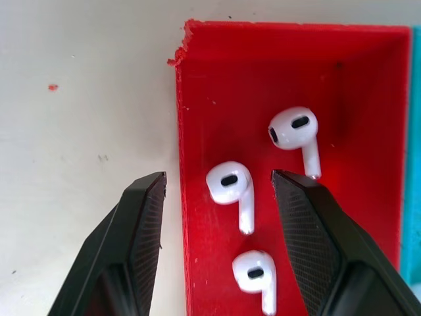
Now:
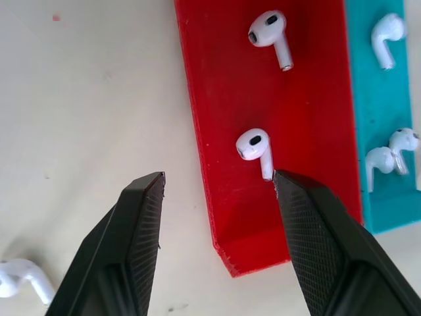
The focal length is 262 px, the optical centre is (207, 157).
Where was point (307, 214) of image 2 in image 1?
on the gripper
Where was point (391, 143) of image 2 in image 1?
out of view
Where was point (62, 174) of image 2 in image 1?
[43, 259]
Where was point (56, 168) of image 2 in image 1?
[39, 251]
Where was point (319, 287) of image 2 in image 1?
on the gripper
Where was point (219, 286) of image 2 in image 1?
out of view
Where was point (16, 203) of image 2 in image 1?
out of view
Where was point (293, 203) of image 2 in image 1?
on the gripper
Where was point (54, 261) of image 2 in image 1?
out of view
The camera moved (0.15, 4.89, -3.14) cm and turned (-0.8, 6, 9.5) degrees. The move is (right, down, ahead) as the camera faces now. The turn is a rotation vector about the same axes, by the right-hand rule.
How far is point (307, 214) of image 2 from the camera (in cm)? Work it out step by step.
Match in image 1: it moves with the camera, so can't triangulate
Estimated depth ≈ 7.2 cm
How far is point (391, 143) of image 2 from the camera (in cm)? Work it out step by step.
Match in image 1: out of view, so can't triangulate
Estimated depth ≈ 17.7 cm
